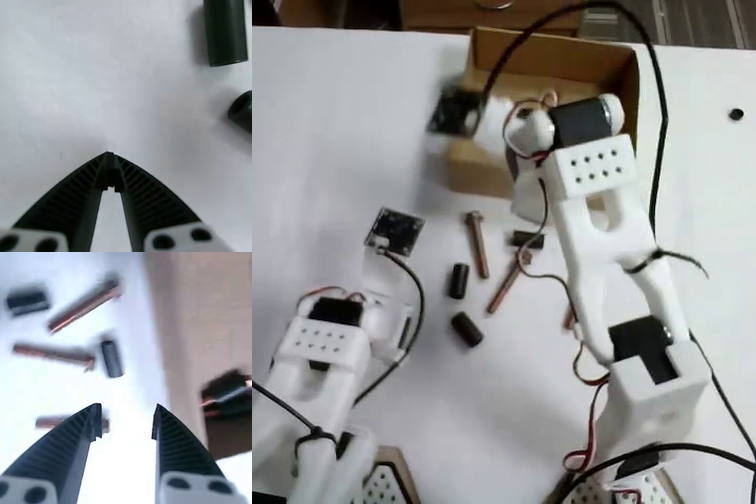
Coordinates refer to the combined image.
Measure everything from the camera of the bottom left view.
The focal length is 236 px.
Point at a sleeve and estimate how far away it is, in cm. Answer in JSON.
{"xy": [111, 358], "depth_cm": 21.5}
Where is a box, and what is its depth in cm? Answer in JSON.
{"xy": [207, 315], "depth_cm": 23.2}
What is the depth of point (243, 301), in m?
0.234
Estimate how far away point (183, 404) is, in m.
0.229
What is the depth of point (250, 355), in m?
0.251
